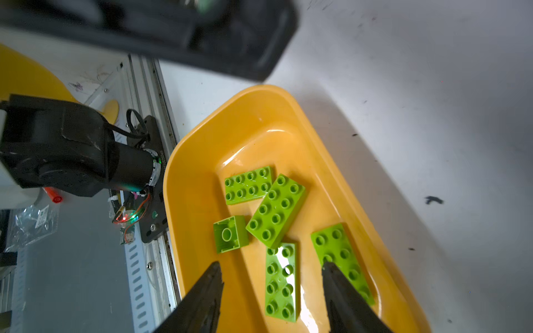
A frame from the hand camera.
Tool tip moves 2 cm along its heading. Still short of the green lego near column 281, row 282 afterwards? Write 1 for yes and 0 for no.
1

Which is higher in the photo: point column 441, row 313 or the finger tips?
In the photo, the finger tips appear higher than point column 441, row 313.

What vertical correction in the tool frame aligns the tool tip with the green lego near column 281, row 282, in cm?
Move 9.0 cm down.

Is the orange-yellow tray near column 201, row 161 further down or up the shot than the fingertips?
In the shot, the orange-yellow tray near column 201, row 161 appears further up.

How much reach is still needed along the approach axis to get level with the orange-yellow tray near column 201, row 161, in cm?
It's 14.4 cm.

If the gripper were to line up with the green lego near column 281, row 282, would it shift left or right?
right

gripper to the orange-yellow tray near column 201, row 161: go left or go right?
Looks like left.

